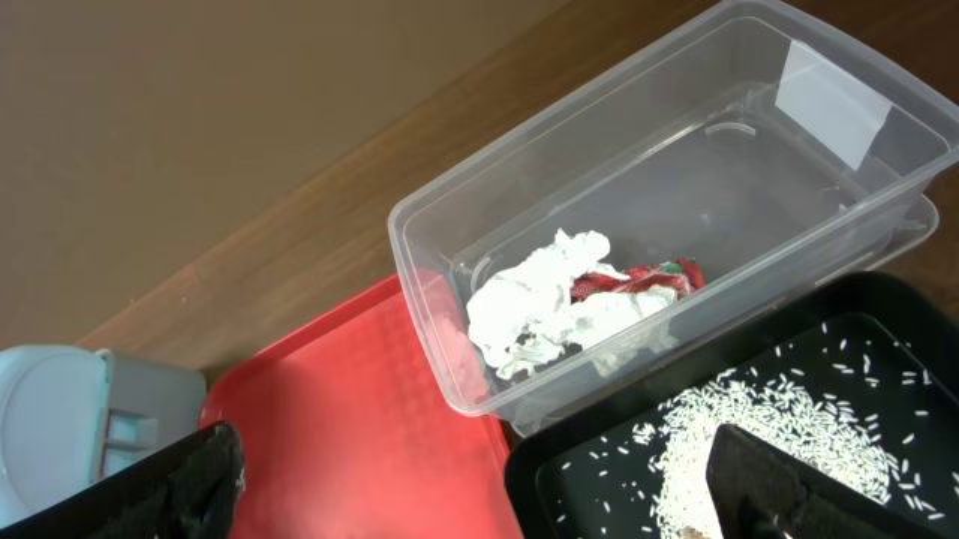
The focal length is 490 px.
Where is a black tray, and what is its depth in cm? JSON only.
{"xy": [874, 312], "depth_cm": 30.6}
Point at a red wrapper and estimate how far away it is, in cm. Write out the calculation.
Position in the image: (678, 274)
Endpoints: (574, 282), (703, 278)
Apparent size = sqrt((703 - 574)**2 + (282 - 278)**2) = 129 px
Real size ~ 9.1 cm
Distance = focal length * real size / apparent size = 490 * 9.1 / 129 = 34.6 cm
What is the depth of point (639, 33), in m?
0.508
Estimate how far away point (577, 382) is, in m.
0.310
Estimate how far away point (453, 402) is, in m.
0.287
